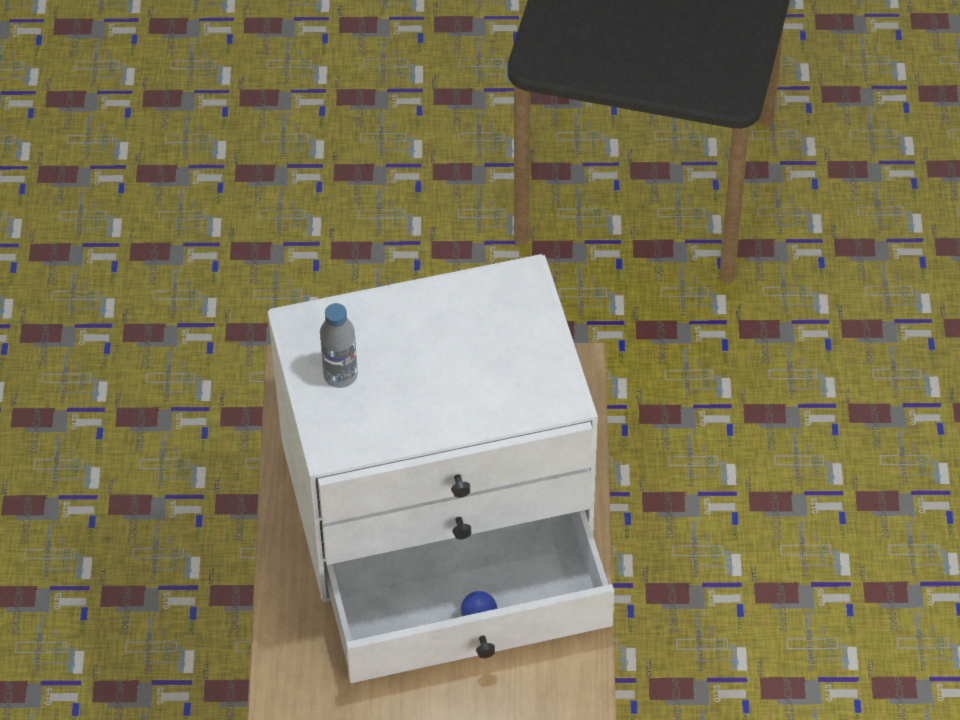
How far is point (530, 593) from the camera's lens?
14.531ft

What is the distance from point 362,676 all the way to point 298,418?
392 millimetres

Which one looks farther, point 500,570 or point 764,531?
point 764,531

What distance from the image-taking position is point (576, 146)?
18.785ft

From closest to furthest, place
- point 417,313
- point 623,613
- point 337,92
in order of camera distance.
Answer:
1. point 417,313
2. point 623,613
3. point 337,92

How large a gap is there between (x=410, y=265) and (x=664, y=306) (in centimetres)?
46.6

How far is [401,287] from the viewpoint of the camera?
4356 millimetres

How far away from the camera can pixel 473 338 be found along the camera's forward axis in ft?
14.117

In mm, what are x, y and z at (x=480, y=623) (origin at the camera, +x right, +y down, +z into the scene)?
(1, 368, 4302)

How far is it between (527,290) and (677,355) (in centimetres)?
113.2

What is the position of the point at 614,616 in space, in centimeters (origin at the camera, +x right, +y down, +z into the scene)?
(22.4, 42.8, 513.1)

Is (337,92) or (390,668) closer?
(390,668)

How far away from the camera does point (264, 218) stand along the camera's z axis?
5633mm

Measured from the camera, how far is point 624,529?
17.163 ft

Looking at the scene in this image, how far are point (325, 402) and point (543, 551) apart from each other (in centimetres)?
44.0

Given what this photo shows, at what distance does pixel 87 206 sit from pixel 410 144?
60.9 centimetres

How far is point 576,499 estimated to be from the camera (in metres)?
4.358

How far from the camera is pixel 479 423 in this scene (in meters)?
4.218

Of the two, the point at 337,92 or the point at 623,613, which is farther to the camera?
the point at 337,92

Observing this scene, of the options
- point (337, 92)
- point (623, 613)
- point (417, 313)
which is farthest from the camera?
point (337, 92)

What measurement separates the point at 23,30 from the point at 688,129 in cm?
129.1

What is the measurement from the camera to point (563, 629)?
14.341 feet

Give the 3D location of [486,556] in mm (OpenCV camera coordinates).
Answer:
(9, 285, 4467)
